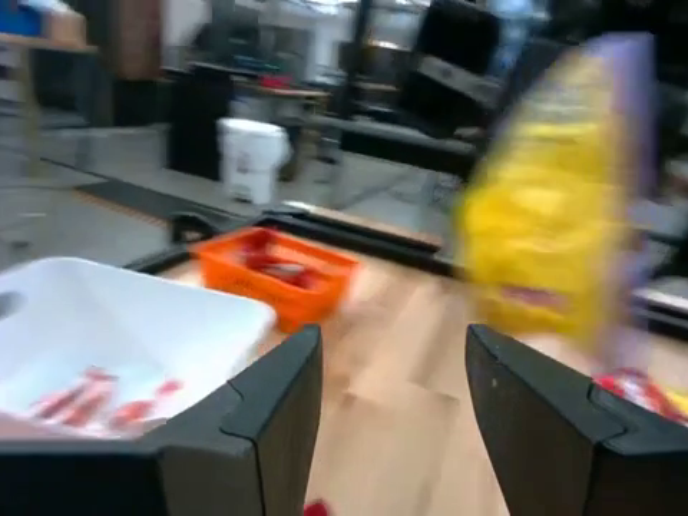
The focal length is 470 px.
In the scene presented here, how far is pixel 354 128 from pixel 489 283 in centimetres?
100.9

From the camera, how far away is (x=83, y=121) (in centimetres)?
413.2

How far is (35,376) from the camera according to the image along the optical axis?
34.8 cm

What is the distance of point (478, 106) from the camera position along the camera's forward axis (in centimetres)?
21.8

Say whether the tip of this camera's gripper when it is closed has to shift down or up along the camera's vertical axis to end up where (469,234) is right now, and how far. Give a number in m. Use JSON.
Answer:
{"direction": "up", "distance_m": 0.026}

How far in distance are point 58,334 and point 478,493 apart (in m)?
0.34

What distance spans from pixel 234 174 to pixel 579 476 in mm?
3923

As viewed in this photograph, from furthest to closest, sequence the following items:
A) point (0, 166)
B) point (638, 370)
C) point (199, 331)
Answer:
point (0, 166) > point (638, 370) > point (199, 331)

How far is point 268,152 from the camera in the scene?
3675mm

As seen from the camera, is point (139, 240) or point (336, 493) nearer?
point (336, 493)

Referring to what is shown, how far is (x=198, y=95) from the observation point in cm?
415.0

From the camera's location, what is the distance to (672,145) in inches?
6.61

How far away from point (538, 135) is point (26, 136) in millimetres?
4467

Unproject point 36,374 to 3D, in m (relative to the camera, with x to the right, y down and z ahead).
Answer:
(-0.231, 0.088, 0.350)

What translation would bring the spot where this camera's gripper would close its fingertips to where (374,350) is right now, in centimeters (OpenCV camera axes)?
(1.8, 7.3, 35.6)

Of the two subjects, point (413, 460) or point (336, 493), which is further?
point (413, 460)

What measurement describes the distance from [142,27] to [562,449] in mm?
6422

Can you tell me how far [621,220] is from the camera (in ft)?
0.33

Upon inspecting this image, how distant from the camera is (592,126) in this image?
4.12 inches

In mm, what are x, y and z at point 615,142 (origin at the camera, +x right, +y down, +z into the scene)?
(61, -26, 103)

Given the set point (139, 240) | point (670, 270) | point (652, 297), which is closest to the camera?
point (670, 270)

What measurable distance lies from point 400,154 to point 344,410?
77.4 centimetres

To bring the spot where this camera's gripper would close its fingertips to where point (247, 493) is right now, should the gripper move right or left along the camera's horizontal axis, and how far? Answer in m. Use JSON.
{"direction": "left", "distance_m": 0.024}

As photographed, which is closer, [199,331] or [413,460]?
[413,460]

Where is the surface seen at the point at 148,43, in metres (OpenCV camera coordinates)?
(-2.302, -2.522, 5.495)

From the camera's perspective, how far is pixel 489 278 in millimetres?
112

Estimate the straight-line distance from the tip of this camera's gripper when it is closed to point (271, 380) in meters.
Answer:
0.04
